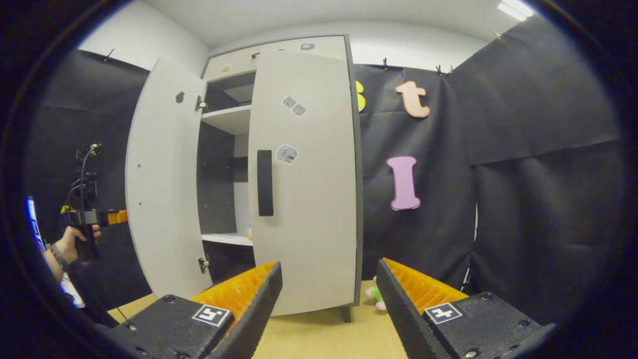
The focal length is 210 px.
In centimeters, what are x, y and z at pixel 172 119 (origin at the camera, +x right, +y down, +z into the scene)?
(-42.0, -19.7, 43.7)

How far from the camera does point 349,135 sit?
0.50 m

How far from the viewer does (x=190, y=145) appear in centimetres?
52.9

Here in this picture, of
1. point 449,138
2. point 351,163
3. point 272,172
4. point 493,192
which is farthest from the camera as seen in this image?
point 449,138

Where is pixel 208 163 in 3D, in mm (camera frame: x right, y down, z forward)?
(-394, -66, 641)

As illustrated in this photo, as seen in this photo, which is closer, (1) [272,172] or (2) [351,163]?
(1) [272,172]

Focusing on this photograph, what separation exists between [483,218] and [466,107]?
0.72 metres

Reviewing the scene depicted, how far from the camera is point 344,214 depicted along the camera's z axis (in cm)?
48.4

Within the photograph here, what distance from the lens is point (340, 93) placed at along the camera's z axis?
0.49 metres

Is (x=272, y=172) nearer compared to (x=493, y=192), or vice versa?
(x=272, y=172)

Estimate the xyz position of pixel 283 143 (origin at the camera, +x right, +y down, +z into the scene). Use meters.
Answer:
(-0.081, -0.092, 0.446)

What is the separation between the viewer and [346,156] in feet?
1.61

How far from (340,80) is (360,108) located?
620mm

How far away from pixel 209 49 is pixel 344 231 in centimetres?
205.9

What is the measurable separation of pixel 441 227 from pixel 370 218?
41.1 centimetres

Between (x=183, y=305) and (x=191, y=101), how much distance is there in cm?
67.1

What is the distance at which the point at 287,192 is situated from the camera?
447 millimetres

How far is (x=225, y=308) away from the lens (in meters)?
0.07

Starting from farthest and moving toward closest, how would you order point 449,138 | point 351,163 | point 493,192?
point 449,138
point 493,192
point 351,163

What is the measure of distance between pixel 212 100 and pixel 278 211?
55.3 centimetres

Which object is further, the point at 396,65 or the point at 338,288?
the point at 396,65

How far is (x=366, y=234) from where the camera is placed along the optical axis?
1.00 metres

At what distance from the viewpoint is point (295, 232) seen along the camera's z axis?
1.476 ft
